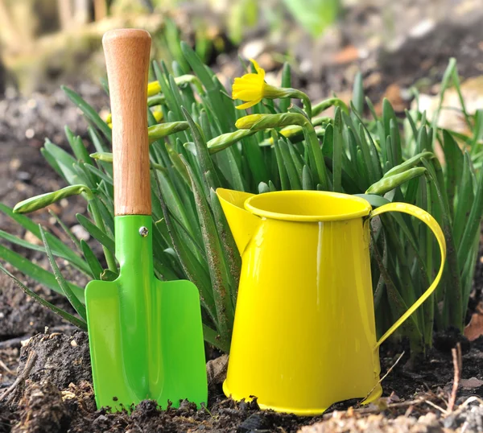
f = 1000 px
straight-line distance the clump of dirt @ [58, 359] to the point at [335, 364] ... 16.6 centimeters
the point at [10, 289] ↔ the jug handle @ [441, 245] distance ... 36.7 centimeters
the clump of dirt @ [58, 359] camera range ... 58.6 centimeters
